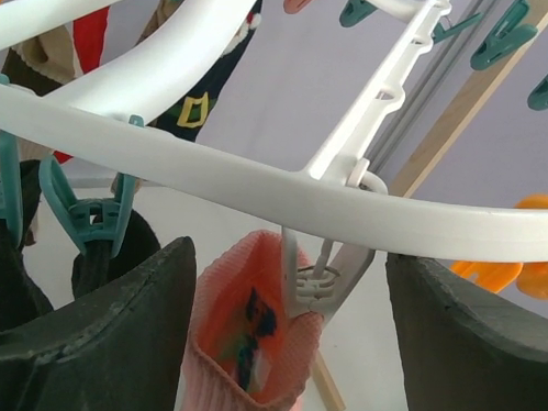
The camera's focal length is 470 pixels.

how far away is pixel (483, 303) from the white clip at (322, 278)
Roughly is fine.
~0.07 m
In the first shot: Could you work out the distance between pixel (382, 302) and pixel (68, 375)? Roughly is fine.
~0.79 m
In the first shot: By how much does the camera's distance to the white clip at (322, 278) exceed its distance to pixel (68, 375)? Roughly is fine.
~0.08 m
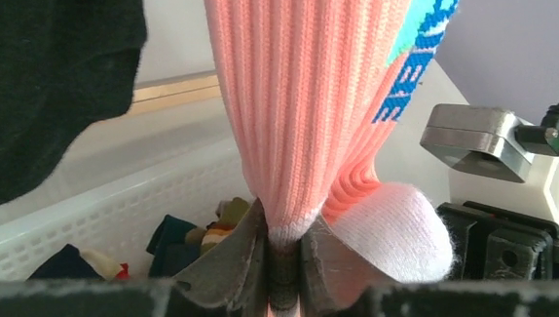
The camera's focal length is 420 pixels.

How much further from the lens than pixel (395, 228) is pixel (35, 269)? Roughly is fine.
~0.17 m
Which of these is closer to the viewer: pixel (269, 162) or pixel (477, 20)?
Pixel (269, 162)
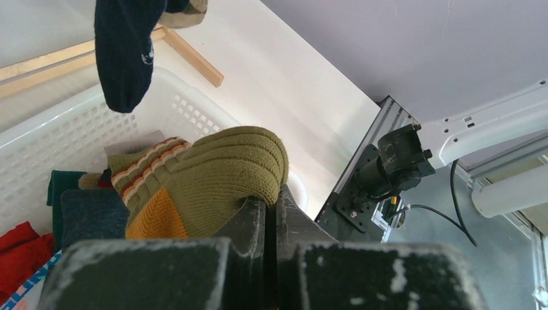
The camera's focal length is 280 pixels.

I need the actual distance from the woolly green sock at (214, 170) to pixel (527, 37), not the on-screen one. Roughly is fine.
~0.69 m
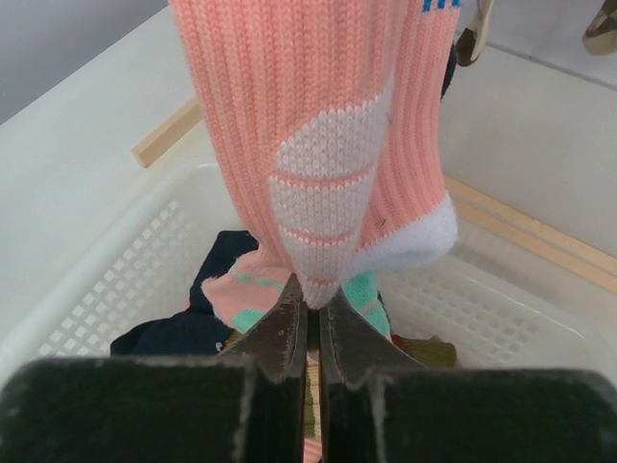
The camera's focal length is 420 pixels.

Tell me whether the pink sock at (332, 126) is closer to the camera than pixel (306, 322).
Yep
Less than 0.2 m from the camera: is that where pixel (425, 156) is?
Yep
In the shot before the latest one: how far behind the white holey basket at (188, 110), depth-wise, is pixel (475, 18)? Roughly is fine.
~0.19 m
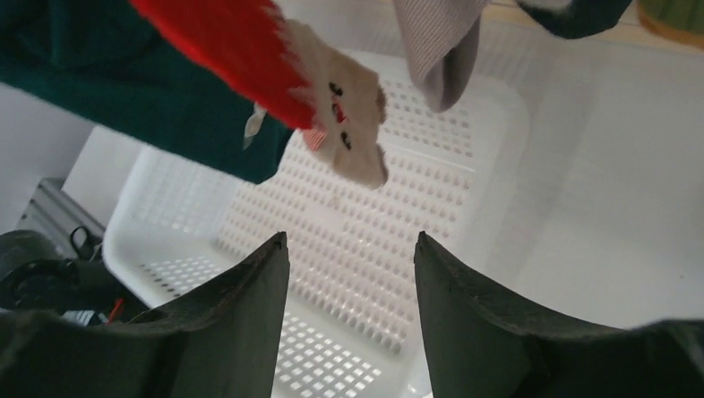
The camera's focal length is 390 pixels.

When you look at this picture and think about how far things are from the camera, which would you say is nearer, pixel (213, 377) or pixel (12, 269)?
Pixel (213, 377)
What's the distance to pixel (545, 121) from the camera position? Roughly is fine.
~0.33 m
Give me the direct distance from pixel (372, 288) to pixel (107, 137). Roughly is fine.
~0.53 m
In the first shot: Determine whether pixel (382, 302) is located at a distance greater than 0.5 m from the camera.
Yep
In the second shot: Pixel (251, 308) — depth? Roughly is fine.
~0.07 m
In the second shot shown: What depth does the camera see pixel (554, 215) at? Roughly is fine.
~0.20 m
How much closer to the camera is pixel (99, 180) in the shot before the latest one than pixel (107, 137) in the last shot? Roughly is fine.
0.16 m
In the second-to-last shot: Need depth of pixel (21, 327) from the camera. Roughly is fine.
~0.27 m
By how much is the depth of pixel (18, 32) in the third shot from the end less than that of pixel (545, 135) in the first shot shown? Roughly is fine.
0.33 m
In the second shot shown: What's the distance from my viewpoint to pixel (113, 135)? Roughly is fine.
~0.46 m
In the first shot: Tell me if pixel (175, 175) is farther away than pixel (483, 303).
Yep
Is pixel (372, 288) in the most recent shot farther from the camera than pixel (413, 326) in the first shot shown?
Yep
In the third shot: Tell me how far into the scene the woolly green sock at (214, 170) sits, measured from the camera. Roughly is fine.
~0.13 m
